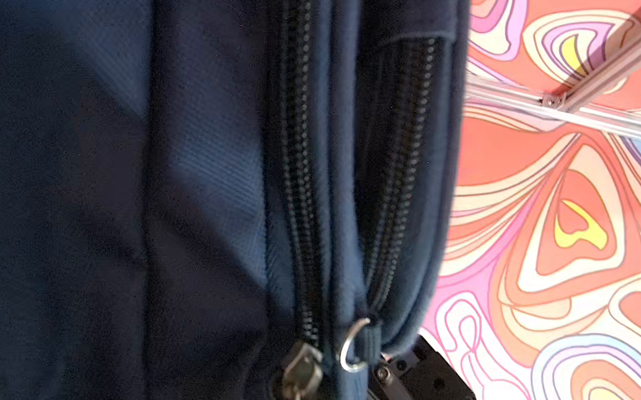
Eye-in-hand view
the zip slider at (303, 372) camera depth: 8 cm.
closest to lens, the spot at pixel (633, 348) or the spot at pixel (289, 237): The spot at pixel (289, 237).
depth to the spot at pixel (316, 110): 7 cm.
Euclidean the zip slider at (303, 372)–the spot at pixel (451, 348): 80 cm.
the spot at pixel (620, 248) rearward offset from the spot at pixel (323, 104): 74 cm.
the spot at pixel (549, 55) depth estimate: 75 cm.
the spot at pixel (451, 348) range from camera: 80 cm.
